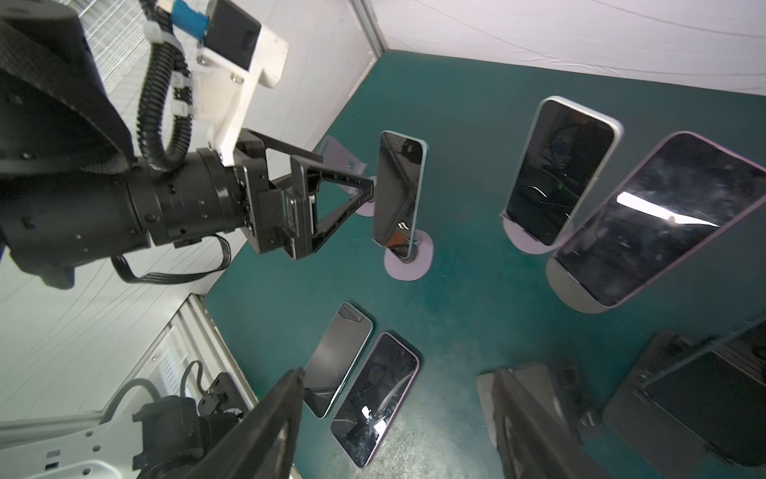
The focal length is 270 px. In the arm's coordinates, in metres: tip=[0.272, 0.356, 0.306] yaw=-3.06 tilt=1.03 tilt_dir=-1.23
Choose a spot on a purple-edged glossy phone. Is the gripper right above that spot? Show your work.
Purple-edged glossy phone: pixel (663, 216)
Spot straight below the gripper: (486, 388)
Gap right in the picture ≈ 0.176 m
Gap up in the picture ≈ 0.117 m
Picture right, in the arm's axes = (cos(yaw), sin(yaw)) = (cos(-3.06), sin(-3.06)) = (-0.997, -0.082)
Picture up, in the arm's axes = (-sin(yaw), cos(yaw)) = (0.082, -0.997)
Move = gap right × picture right + gap up × picture up = 0.176 × (-0.997, -0.082) + 0.117 × (0.082, -0.997) = (-0.166, -0.131) m
Goal = tip + move = (0.272, 0.356) + (-0.166, -0.131) = (0.106, 0.225) m
Length of the move = √((-0.166)² + (-0.131)²) = 0.211 m
Lined up (within 0.02 m)? 0.211 ≥ 0.02, so no
